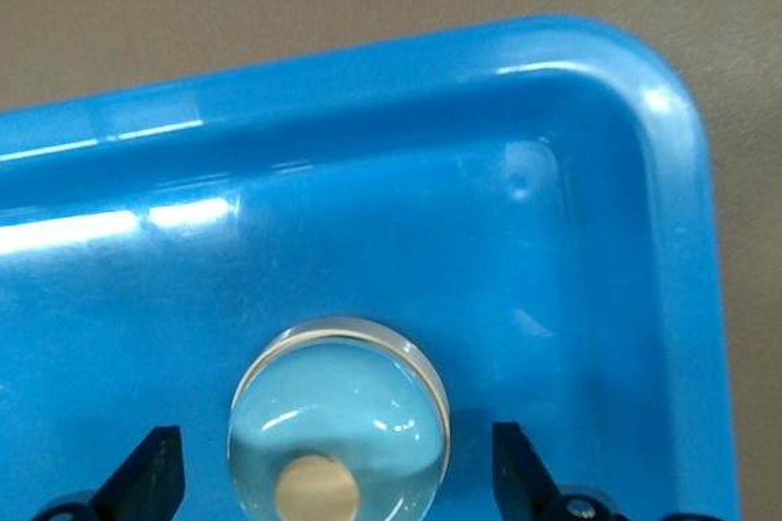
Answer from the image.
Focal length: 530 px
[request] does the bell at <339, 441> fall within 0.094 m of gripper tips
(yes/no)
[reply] yes
